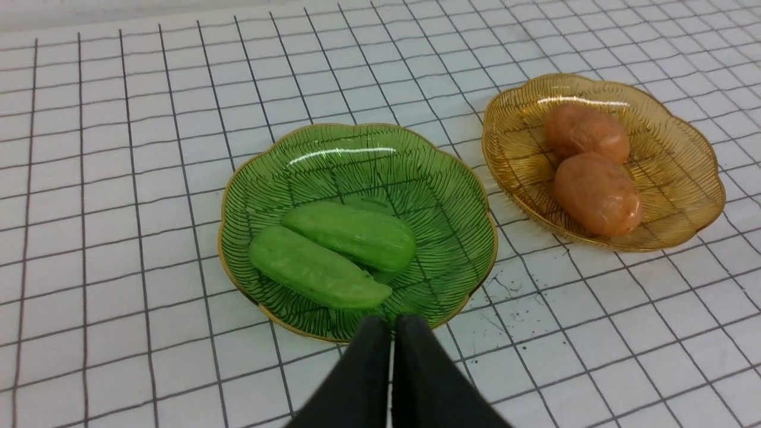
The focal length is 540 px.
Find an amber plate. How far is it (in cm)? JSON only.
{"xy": [672, 165], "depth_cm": 59.6}
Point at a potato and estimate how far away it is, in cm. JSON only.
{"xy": [596, 191], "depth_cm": 49.9}
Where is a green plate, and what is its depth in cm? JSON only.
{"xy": [371, 167], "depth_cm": 55.7}
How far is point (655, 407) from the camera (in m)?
0.434
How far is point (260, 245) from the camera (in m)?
0.447
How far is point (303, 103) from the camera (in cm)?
62.7
